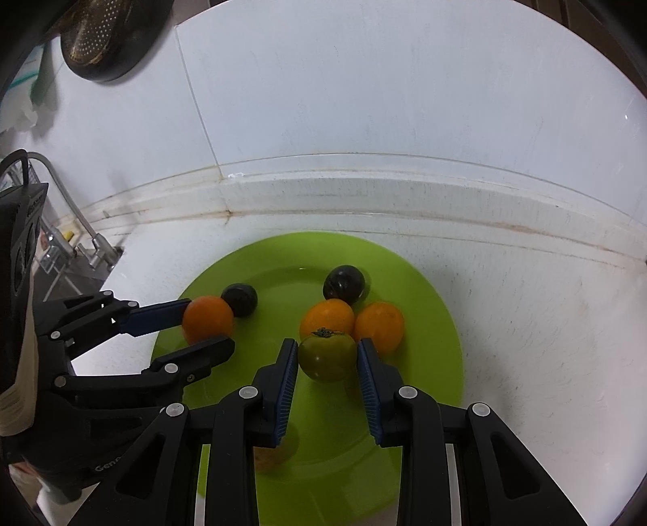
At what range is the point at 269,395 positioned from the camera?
2.85 inches

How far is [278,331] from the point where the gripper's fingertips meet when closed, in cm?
5.7

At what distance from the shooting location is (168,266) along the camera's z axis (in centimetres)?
24.2

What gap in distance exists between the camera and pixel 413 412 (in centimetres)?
6.3

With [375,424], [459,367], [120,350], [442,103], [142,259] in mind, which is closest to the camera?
[375,424]

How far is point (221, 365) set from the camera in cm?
15.9

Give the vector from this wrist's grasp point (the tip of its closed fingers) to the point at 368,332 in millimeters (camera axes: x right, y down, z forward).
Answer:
(23, -5, 10)

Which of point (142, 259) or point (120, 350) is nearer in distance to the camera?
point (120, 350)

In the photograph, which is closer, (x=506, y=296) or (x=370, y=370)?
(x=370, y=370)

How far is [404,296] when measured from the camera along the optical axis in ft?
0.539

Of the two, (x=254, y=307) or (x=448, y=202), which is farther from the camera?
(x=448, y=202)

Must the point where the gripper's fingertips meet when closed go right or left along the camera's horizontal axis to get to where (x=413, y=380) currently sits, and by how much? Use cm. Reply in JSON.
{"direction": "right", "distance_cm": 4.9}

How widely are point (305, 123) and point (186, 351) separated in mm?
207

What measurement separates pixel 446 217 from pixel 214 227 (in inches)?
10.28

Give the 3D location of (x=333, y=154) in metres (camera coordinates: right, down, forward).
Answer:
(0.006, -0.119, 0.219)

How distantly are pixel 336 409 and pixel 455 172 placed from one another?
225mm

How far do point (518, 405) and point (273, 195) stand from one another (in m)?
0.293

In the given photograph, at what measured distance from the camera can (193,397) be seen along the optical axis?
140 mm

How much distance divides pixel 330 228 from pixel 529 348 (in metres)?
0.212

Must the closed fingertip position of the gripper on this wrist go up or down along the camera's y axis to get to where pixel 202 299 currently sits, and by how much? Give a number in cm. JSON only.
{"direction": "up", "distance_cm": 2.2}

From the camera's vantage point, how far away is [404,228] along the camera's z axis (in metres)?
0.232

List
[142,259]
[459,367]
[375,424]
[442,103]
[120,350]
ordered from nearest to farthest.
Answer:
[375,424], [459,367], [442,103], [120,350], [142,259]

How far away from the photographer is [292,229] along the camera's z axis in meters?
0.250

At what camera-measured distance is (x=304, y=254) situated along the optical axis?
0.202 meters

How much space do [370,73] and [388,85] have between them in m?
0.018

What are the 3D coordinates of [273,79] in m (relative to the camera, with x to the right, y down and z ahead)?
(-0.047, -0.174, 0.163)

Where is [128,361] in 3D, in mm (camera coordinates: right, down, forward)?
(-187, 79, 170)
